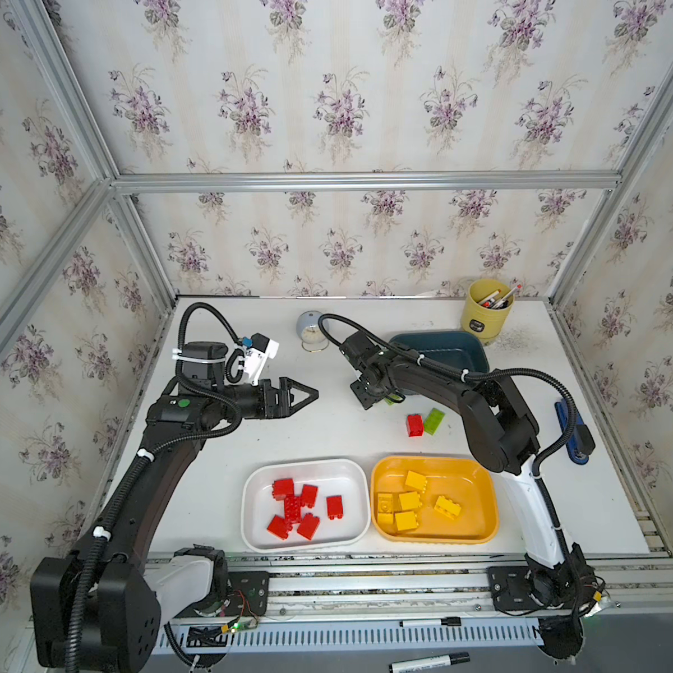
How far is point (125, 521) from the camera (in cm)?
42.7
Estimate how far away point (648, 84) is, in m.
0.856
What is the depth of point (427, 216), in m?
1.112
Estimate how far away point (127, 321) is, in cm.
107.0
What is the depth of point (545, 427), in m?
0.977
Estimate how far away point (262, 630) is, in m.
0.706
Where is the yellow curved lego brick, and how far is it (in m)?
(385, 503), 0.851 m
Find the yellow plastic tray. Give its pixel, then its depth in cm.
(416, 500), 82.9 cm
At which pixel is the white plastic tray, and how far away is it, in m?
(286, 505), 0.814 m
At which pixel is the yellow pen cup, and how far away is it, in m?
(489, 304), 1.082 m
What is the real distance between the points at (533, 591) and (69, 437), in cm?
93.0
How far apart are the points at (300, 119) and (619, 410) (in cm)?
104.9
